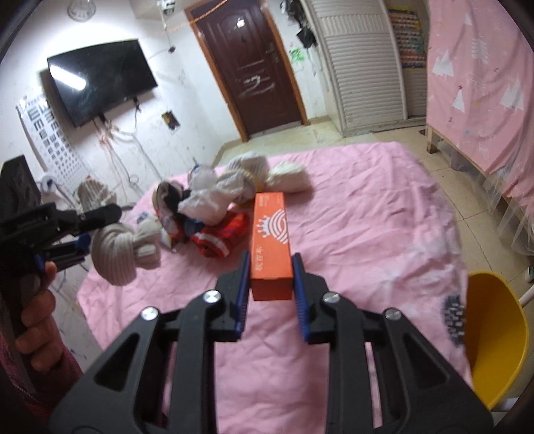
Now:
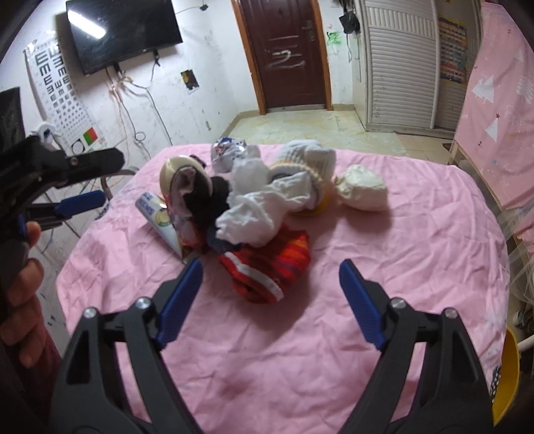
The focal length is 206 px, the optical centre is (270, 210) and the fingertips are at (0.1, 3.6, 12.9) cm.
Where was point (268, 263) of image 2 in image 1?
[217, 231]
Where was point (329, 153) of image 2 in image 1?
[258, 158]
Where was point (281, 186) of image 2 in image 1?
[222, 185]
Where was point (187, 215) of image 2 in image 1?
[170, 214]
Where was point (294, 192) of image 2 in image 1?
[231, 187]
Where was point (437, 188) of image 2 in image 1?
[356, 162]
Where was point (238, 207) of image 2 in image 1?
[192, 197]
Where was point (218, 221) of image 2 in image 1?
[179, 204]
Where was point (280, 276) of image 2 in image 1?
[223, 236]
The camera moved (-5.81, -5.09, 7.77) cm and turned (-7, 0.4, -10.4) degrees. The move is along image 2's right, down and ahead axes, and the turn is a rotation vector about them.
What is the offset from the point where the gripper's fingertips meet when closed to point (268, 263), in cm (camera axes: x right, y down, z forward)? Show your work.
Same point in image 1: (217, 231)
Lens distortion: small
Corrected for the turn = (217, 231) rotated by (7, -0.4, 10.4) degrees = (215, 196)
Shift in y = 196 - 263 = -67 px
Pixels from centre = 196 - 210 = -14 px
Depth = (focal length · move down - pixels from centre · move ahead) / shift = (206 · (-5.09) - (-14) · 7.77) / (-67) = (-1048.54 - (-108.78)) / (-67) = -939.76 / (-67) = 14.0 cm
Right of the camera = (x - centre x) · depth / focal length = (268 - 270) · 14.0 / 206 = -0.1 cm
Down from the camera = (y - centre y) · depth / focal length = (263 - 210) · 14.0 / 206 = 3.6 cm
Offset = (right, down, depth) - fingertips = (-0.1, 3.6, 14.0) - (0.1, 3.6, 12.9) = (-0.2, 0.0, 1.1) cm
Between the fingers? maybe
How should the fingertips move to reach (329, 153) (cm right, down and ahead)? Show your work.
Same point in image 1: (258, 158)
Lens distortion: small
Corrected for the turn = (258, 158) rotated by (7, -0.4, 10.4) degrees = (268, 129)
Shift in x = 268 - 329 = -61 px
Pixels from centre = 268 - 270 = -2 px
Depth = (focal length · move right - pixels from centre · move ahead) / shift = (206 · (-5.81) - (-2) · 7.77) / (-61) = (-1196.86 - (-15.54)) / (-61) = -1181.32 / (-61) = 19.4 cm
Right of the camera ≈ 5.8 cm
Down from the camera ≈ -5.7 cm
Offset = (right, down, depth) - fingertips = (5.8, -5.7, 19.4) - (0.1, 3.6, 12.9) = (5.7, -9.3, 6.5) cm
Between the fingers? no
